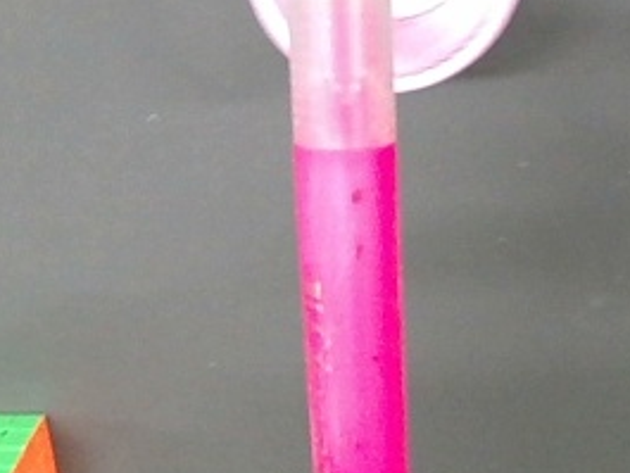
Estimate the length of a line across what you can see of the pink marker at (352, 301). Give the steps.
True size ≈ 1.5 cm
Edges: (302, 304), (400, 300)
Apparent size = √((400 − 302)² + (304 − 300)²) = 98 px
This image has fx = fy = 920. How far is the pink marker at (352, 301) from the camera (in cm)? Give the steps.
Distance = focal length × true size ÷ apparent size = 920 × 1.5 ÷ 98 = 14.1 cm
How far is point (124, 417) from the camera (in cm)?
48.9
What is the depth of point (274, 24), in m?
0.31
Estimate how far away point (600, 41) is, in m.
0.41
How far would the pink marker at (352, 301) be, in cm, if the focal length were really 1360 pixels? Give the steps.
Distance = focal length × true size ÷ apparent size = 1360 × 1.5 ÷ 98 = 20.8 cm
